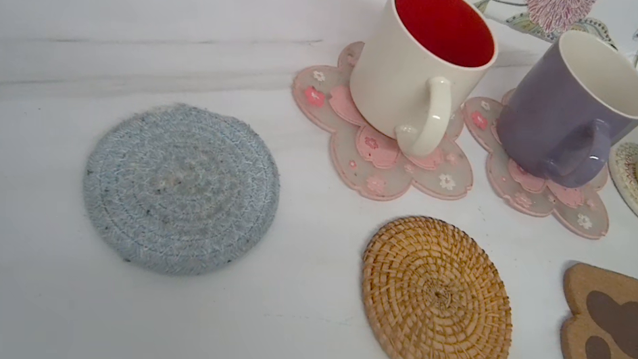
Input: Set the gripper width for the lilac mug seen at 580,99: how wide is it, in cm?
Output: 8.1 cm.
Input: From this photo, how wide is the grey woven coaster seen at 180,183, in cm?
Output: 10.5 cm.
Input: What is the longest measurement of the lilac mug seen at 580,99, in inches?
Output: 4.6 in.
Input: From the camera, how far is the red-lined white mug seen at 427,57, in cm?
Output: 28.6 cm.
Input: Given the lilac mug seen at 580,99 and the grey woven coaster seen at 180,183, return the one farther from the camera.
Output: The lilac mug.
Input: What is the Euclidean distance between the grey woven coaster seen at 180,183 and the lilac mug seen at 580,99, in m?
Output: 0.279 m.
